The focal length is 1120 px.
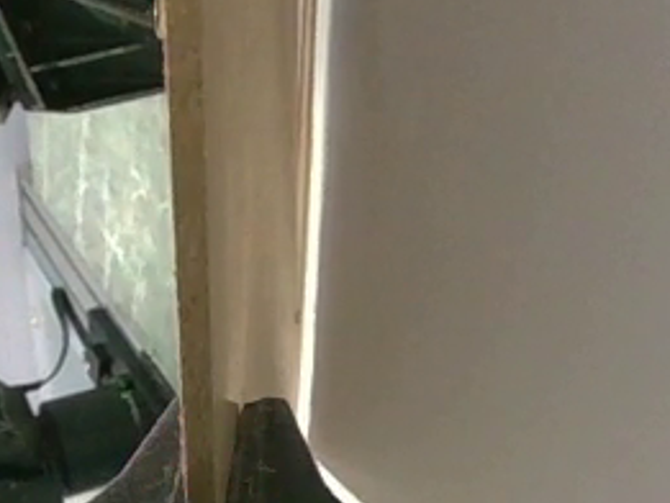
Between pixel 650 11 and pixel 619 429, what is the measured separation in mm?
114

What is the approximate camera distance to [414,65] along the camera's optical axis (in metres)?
0.364

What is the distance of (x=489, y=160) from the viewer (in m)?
0.338

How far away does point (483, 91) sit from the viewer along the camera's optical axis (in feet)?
1.092

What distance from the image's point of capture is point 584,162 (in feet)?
0.987

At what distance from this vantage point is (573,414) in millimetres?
328

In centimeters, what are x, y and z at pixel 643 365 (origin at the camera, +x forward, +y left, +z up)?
(29.7, -8.1, -3.0)

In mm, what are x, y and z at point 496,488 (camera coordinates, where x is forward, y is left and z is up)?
(372, -53, -79)

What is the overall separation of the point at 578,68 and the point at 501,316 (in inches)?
3.48

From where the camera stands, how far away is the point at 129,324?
28.62 inches

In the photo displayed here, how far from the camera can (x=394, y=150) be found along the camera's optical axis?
38.5 centimetres

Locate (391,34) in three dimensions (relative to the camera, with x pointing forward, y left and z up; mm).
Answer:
(370, -18, 71)

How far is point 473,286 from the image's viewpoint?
1.182 ft

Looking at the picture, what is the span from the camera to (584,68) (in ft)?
0.962
